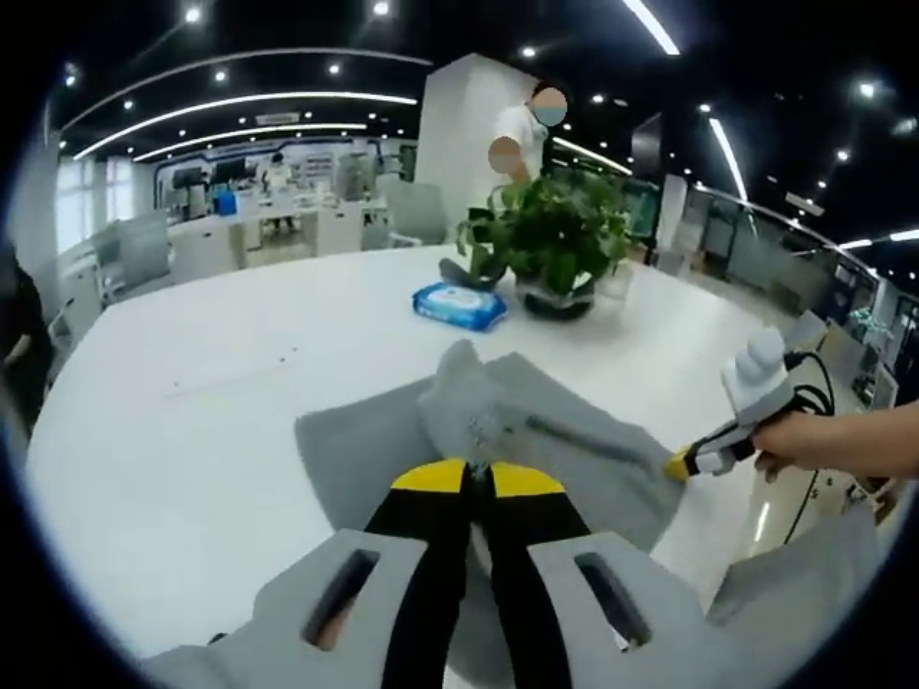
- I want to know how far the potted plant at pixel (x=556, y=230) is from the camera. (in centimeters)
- The depth is 54.4 centimeters.
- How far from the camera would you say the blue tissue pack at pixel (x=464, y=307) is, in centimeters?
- It's about 56.6 centimeters away.
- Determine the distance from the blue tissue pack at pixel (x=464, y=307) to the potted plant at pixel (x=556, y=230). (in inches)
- Approximately 9.1 inches.
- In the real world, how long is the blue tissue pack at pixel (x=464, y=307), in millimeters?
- It's about 185 millimeters long.
